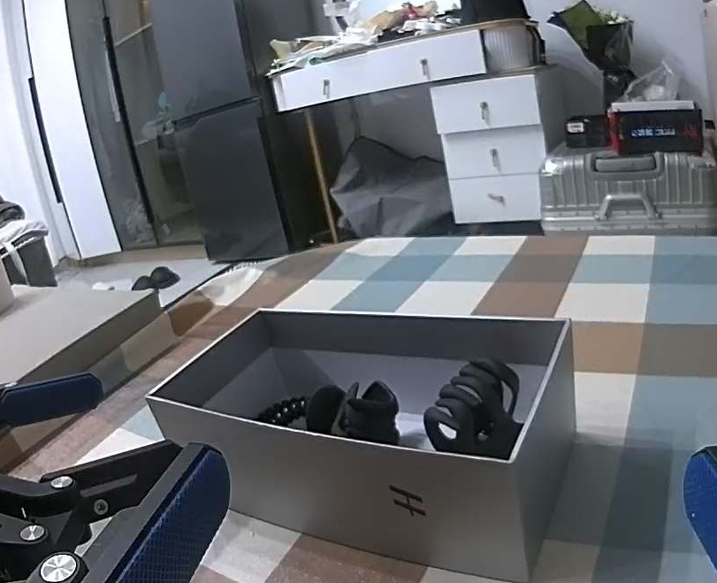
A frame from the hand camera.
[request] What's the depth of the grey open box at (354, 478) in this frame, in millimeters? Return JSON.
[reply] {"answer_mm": 189}
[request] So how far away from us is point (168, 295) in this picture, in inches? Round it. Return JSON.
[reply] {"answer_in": 82}
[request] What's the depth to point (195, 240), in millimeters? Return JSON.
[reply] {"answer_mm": 2578}
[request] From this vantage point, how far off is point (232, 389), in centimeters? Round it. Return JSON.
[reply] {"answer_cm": 29}
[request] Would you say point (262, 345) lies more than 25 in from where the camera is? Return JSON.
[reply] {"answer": false}
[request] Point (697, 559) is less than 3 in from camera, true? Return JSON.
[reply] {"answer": false}
